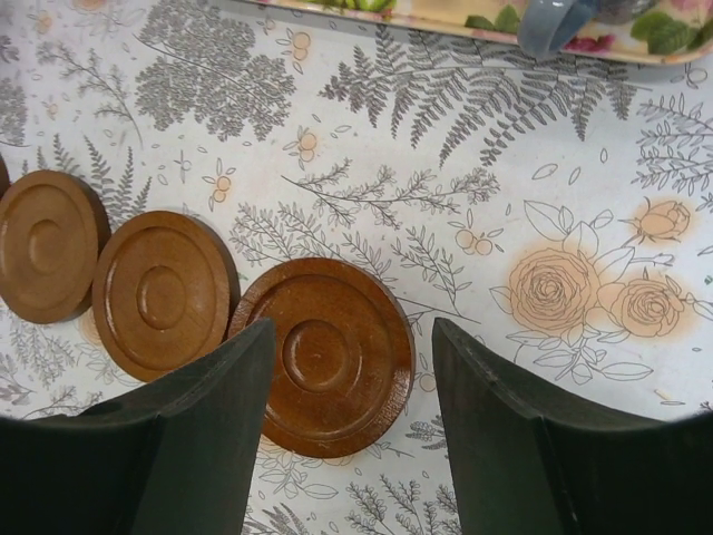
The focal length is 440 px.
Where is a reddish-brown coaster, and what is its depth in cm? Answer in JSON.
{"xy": [342, 379], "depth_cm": 23.7}
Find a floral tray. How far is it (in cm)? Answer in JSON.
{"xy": [674, 32], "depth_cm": 19.0}
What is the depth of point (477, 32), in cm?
20.5
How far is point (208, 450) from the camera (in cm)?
8.4
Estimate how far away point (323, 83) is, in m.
0.249
